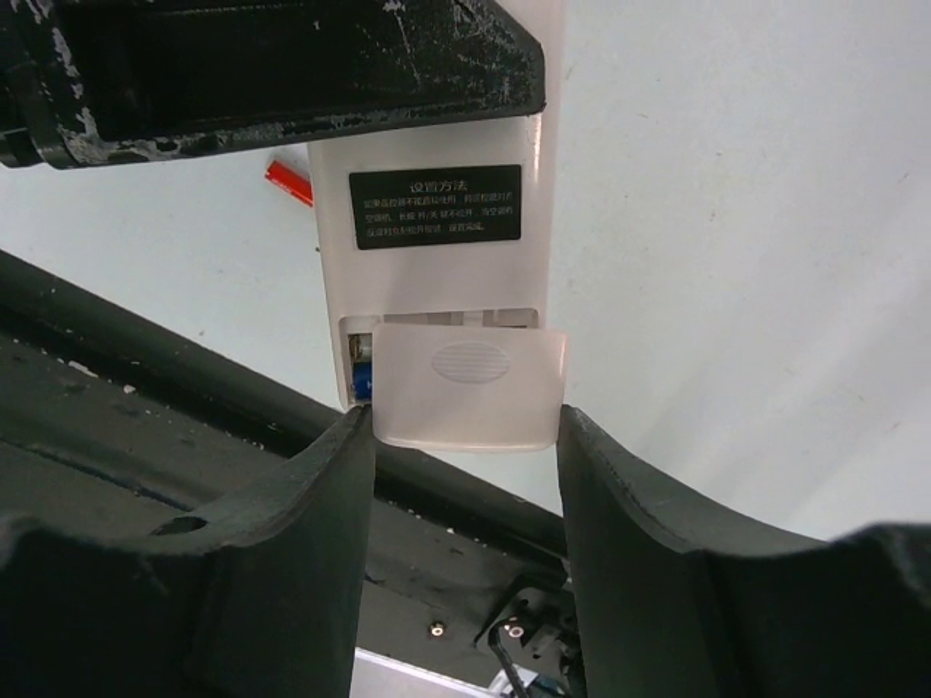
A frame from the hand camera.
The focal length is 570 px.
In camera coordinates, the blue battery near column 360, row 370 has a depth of 14.8 cm.
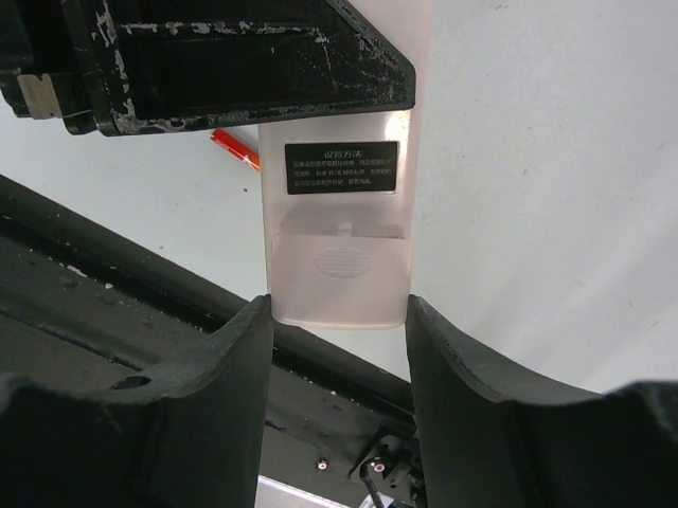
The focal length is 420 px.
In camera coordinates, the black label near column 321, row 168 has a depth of 13.0 cm.
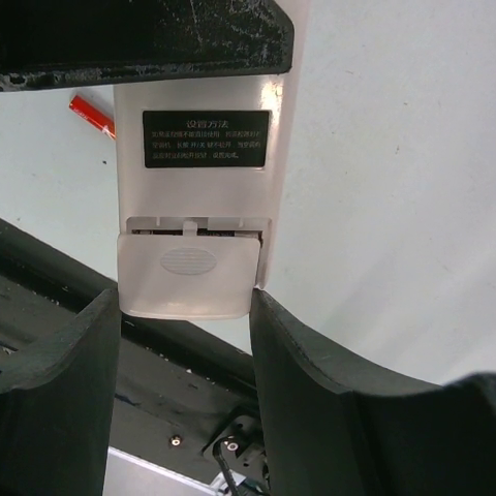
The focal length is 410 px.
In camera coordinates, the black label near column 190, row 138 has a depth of 12.3 cm.
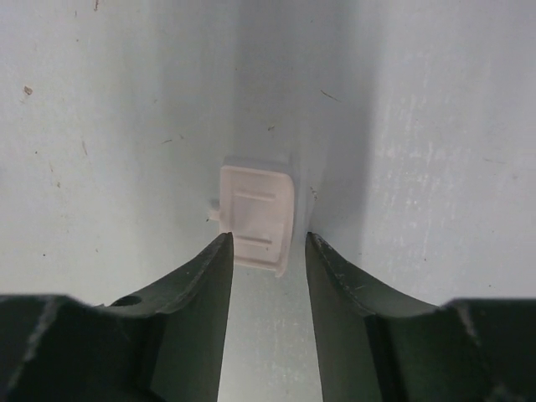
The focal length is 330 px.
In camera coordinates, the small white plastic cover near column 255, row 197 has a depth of 15.2 cm.
